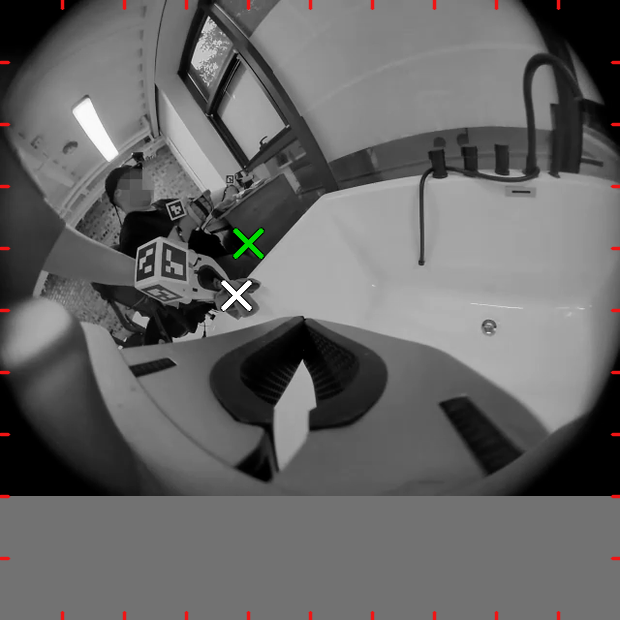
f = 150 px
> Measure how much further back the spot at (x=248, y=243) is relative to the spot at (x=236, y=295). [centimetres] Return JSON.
{"answer_cm": 44.9}
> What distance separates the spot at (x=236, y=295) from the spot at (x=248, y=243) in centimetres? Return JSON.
{"answer_cm": 49.0}
